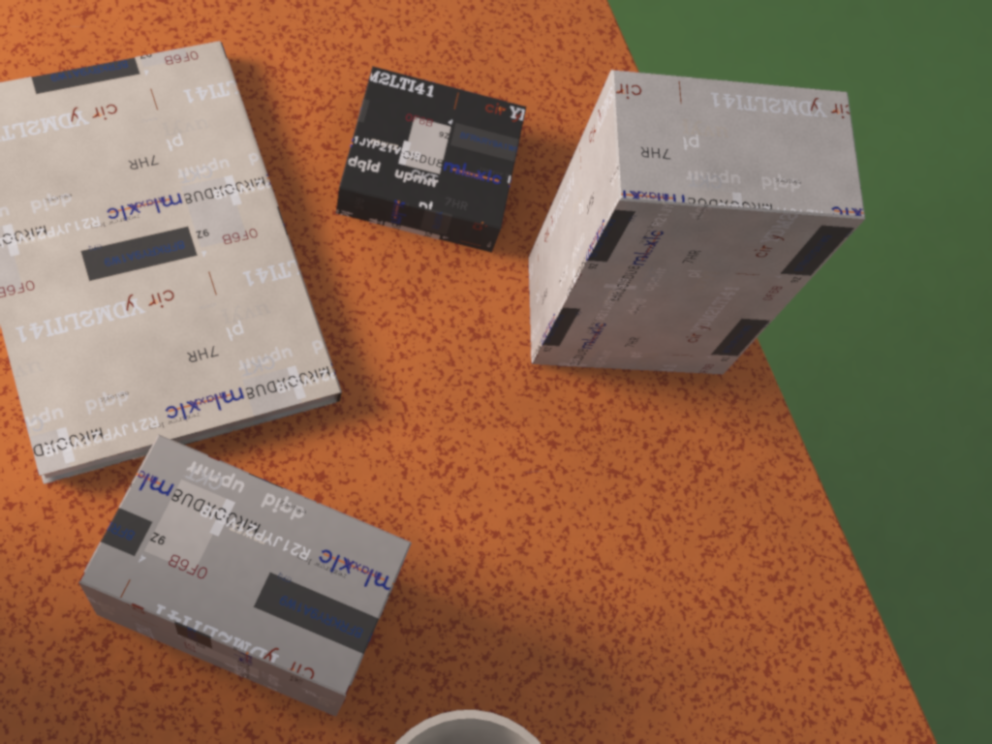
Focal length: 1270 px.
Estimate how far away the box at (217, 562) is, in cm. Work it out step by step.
Physical size ≈ 11.6 cm
Endpoints: (113, 518), (373, 629)
Size in pixels = √((373 − 113)² + (629 − 518)²) = 283 px
Distance = focal length × physical size ÷ size in pixels = 1270 × 11.6 ÷ 283 = 52.1 cm
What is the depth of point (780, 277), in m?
0.564
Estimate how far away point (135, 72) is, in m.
0.661
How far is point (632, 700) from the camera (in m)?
0.598
